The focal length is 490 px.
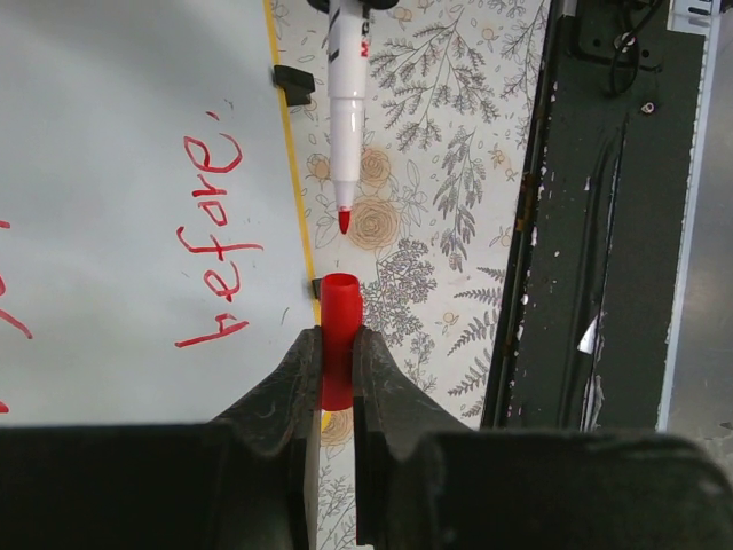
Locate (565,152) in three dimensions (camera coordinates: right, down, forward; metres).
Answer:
(0.153, -0.094, 0.385)

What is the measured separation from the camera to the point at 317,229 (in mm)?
361

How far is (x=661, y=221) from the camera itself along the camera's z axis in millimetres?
390

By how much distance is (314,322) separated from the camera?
32.8 centimetres

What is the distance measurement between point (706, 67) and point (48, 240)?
47.6 cm

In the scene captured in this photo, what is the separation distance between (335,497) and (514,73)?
34.7cm

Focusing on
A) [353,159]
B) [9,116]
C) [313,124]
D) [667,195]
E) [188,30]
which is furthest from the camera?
[667,195]

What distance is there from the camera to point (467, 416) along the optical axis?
0.369m

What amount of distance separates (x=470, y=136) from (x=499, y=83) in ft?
0.161

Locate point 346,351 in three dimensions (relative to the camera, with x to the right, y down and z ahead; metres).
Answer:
(-0.006, 0.021, 0.135)

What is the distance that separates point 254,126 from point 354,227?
0.101 metres

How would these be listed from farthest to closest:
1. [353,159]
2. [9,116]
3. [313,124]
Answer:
1. [313,124]
2. [9,116]
3. [353,159]

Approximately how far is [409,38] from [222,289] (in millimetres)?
242

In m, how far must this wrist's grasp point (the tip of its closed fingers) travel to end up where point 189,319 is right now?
0.132

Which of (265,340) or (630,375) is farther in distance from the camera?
(630,375)

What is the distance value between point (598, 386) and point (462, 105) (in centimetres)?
23.8

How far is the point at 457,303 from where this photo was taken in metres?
0.372

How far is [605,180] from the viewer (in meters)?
0.387

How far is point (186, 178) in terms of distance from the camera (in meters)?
0.261

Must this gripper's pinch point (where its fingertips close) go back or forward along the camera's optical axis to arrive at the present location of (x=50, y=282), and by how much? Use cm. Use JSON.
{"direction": "forward", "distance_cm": 4.9}

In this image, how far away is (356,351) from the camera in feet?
0.394

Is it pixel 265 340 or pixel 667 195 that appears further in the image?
pixel 667 195

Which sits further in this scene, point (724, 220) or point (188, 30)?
point (724, 220)

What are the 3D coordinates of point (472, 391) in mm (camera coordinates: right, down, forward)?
(79, 87, 370)

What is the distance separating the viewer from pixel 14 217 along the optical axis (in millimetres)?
191

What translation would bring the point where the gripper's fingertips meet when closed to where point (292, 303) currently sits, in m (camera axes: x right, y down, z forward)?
(-0.041, -0.002, 0.165)

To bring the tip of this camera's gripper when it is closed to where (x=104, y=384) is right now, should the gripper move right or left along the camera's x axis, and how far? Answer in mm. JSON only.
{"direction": "left", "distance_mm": 108}
